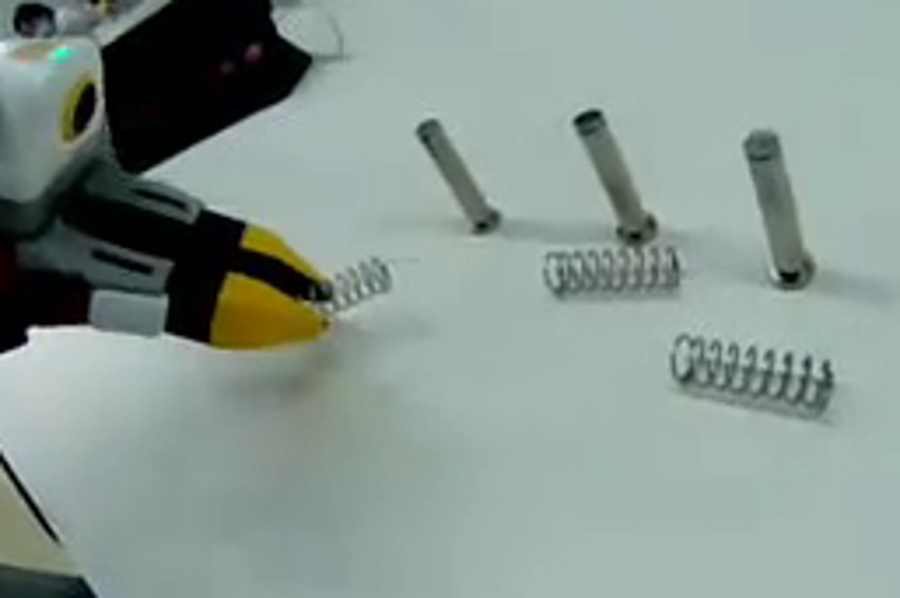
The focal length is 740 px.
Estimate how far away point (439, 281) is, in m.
0.326
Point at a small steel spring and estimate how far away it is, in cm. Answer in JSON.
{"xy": [576, 267], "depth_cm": 27.8}
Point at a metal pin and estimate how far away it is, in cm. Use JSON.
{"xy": [635, 222], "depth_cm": 28.0}
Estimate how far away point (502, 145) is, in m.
0.384
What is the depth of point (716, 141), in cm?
30.7
